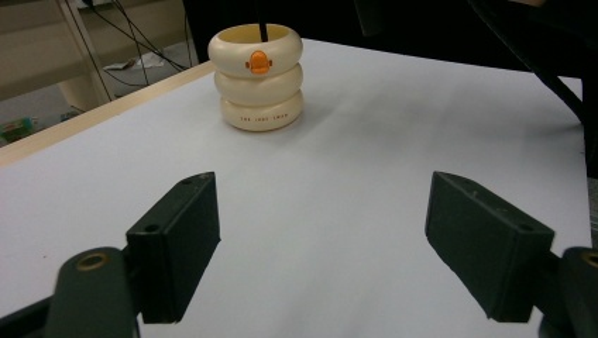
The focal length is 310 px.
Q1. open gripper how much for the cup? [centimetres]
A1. approx. 9.6 cm

